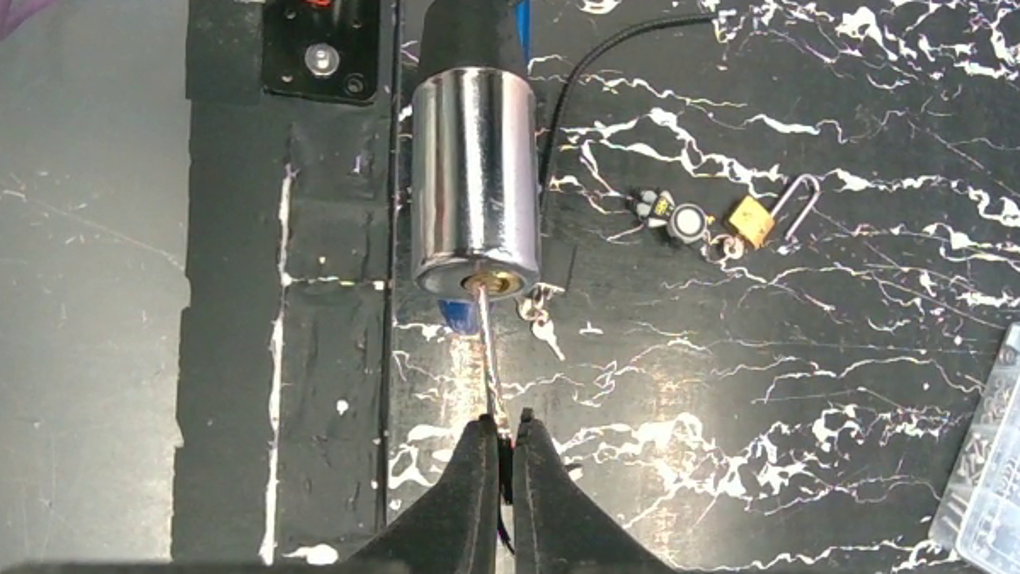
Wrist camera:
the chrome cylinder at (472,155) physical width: 0.02 m.
